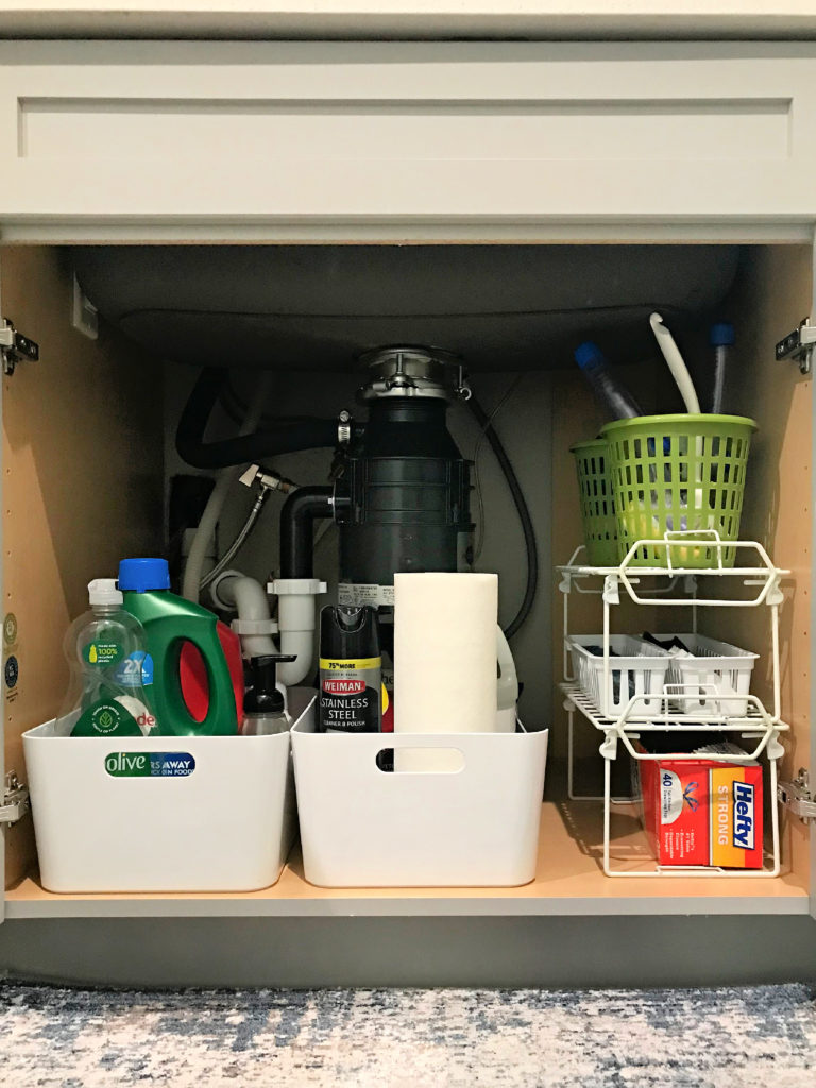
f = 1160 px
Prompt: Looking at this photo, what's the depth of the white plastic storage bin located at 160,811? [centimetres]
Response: 109.2 centimetres

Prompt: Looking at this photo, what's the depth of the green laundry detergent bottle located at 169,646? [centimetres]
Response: 116.1 centimetres

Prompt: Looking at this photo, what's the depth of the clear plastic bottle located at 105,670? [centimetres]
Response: 116.7 centimetres

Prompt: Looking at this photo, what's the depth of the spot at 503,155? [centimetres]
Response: 107.8 centimetres

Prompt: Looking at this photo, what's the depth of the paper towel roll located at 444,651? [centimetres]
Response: 113.0 centimetres

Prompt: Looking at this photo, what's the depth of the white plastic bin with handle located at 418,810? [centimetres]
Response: 109.3 centimetres

